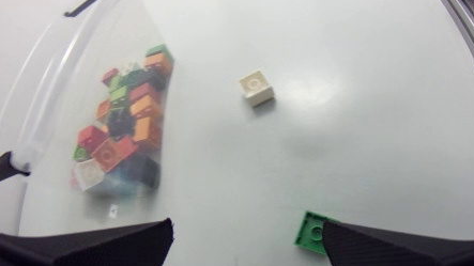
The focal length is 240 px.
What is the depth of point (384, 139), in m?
0.222
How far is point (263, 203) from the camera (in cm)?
23.8
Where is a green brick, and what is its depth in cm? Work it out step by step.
Location: (312, 232)
Edges: (309, 250), (321, 215)
Span in the image = √((321 − 309)² + (250 − 215)²) = 37 px
Actual span ≈ 3.2 cm
Distance = focal length × actual span ÷ span in the image = 240 × 3.2 ÷ 37 = 20.8 cm
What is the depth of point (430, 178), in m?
0.194
